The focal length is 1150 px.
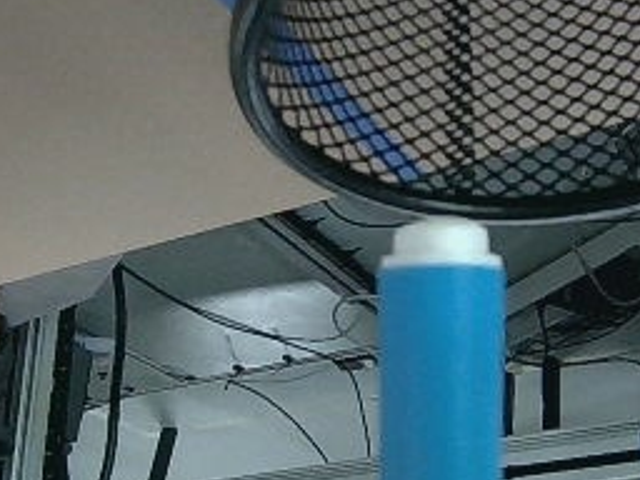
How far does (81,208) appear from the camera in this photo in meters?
0.432

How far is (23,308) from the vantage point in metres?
1.115

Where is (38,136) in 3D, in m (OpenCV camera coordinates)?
(-0.093, -0.034, 0.388)

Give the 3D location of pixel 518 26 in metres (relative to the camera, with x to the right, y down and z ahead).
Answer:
(0.040, -0.042, 0.233)

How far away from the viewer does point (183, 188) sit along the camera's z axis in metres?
0.417

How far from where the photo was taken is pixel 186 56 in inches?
13.62

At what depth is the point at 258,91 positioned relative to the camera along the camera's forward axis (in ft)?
0.649

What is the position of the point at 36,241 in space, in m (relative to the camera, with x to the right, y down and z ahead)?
(-0.111, 0.001, 0.456)

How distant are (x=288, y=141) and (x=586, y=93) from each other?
6.3cm

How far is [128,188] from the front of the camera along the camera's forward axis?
418 mm

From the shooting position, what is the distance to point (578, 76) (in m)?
0.230

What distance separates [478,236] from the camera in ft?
0.420

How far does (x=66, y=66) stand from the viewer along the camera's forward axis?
0.351 meters
